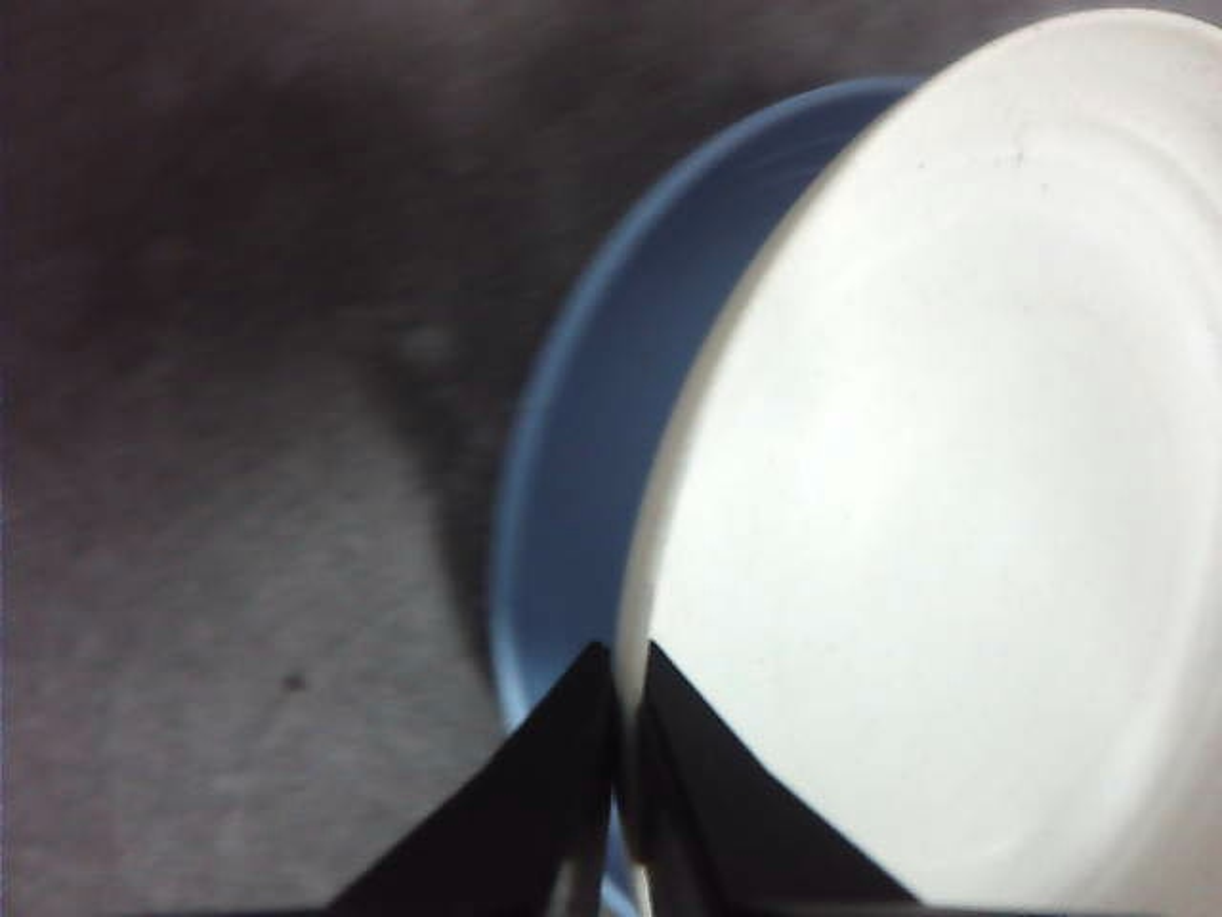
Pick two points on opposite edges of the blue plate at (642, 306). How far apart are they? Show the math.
Physical size ≈ 13.1 cm
Opposite edges: (493, 651), (791, 98)
Size in the image = √((791 − 493)² + (651 − 98)²) = 628 px
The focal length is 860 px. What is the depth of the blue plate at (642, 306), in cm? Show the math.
Distance from the camera = focal length × physical size / size in the image = 860 × 13.1 / 628 = 17.9 cm
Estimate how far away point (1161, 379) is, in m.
0.188
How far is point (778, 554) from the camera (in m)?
0.129
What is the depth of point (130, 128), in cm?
14.0
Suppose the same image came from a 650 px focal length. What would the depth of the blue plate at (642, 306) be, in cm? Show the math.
Distance from the camera = focal length × physical size / size in the image = 650 × 13.1 / 628 = 13.6 cm
